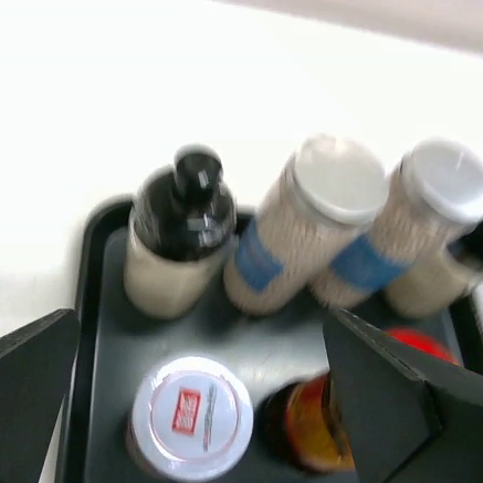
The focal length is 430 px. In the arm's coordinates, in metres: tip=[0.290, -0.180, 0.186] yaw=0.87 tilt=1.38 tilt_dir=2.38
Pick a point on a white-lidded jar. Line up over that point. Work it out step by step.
White-lidded jar: at (190, 418)
Spot straight below the gripper: (162, 376)
Error right in the picture ≈ 0.015 m
Error up in the picture ≈ -0.020 m
Picture right, in the arm's axes = (cos(yaw), sin(yaw)) = (cos(0.87), sin(0.87)) = (0.645, 0.764)
Picture up, in the arm's axes = (-sin(yaw), cos(yaw)) = (-0.764, 0.645)
Move = error right * picture right + error up * picture up = 0.015 * (0.645, 0.764) + (-0.020) * (-0.764, 0.645) = (0.025, -0.001) m
Goal = tip + move = (0.290, -0.180) + (0.025, -0.001) = (0.315, -0.181) m
Distance to move = sqrt(0.025^2 + (-0.001)^2) = 0.025 m
Lined up already (within 0.02 m)? 0.025 >= 0.02, so no
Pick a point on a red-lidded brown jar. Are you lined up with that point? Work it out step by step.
Red-lidded brown jar: at (316, 420)
Spot straight below the gripper: (162, 376)
Error right in the picture ≈ 0.089 m
Error up in the picture ≈ -0.017 m
Picture right, in the arm's axes = (cos(yaw), sin(yaw)) = (cos(0.87), sin(0.87)) = (0.645, 0.764)
Picture up, in the arm's axes = (-sin(yaw), cos(yaw)) = (-0.764, 0.645)
Move = error right * picture right + error up * picture up = 0.089 * (0.645, 0.764) + (-0.017) * (-0.764, 0.645) = (0.070, 0.057) m
Goal = tip + move = (0.290, -0.180) + (0.070, 0.057) = (0.360, -0.123) m
Distance to move = sqrt(0.070^2 + 0.057^2) = 0.090 m
Lined up (within 0.02 m)? 0.090 >= 0.02, so no
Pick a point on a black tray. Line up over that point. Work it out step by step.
Black tray: at (102, 365)
Spot straight below the gripper: (162, 376)
Error right in the picture ≈ -0.029 m
Error up in the picture ≈ 0.029 m
Picture right, in the arm's axes = (cos(yaw), sin(yaw)) = (cos(0.87), sin(0.87)) = (0.645, 0.764)
Picture up, in the arm's axes = (-sin(yaw), cos(yaw)) = (-0.764, 0.645)
Move = error right * picture right + error up * picture up = -0.029 * (0.645, 0.764) + 0.029 * (-0.764, 0.645) = (-0.041, -0.003) m
Goal = tip + move = (0.290, -0.180) + (-0.041, -0.003) = (0.249, -0.183) m
Distance to move = sqrt((-0.041)^2 + (-0.003)^2) = 0.041 m
Lined up already (within 0.02 m)? 0.041 >= 0.02, so no
